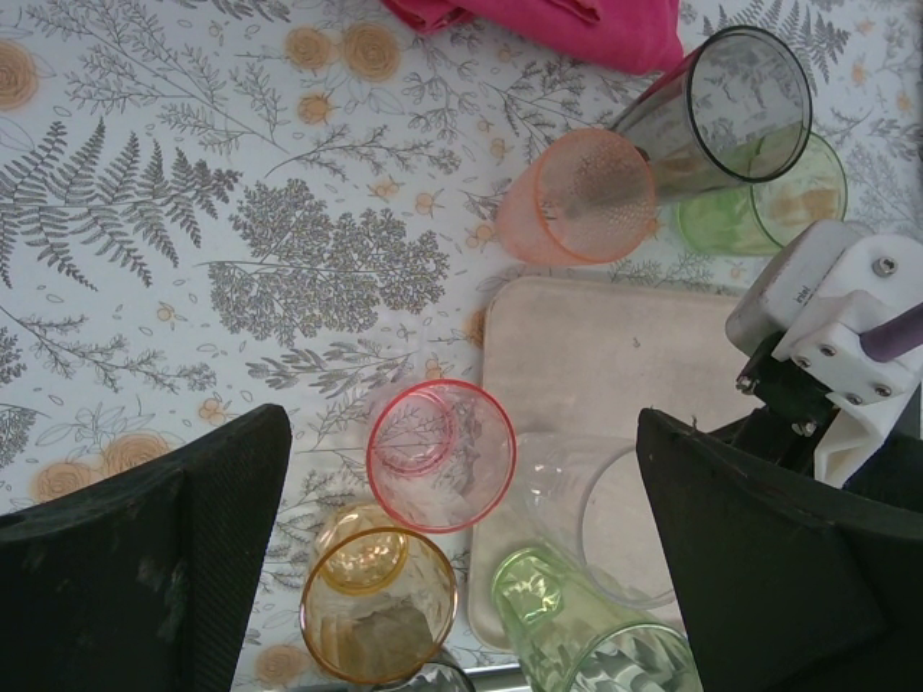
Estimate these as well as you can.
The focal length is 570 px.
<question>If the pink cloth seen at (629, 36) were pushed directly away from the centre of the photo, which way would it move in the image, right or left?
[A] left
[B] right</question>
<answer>B</answer>
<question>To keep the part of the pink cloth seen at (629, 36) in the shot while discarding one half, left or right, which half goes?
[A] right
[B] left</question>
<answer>B</answer>
